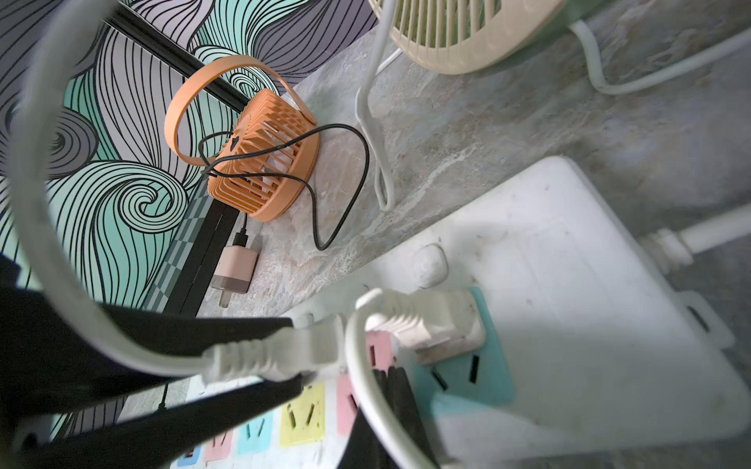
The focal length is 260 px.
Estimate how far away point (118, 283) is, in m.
0.474
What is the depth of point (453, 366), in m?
0.092
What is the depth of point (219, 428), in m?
0.087
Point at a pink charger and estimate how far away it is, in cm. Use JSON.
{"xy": [235, 268], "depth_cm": 29.2}
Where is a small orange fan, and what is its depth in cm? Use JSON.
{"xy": [265, 160], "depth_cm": 27.7}
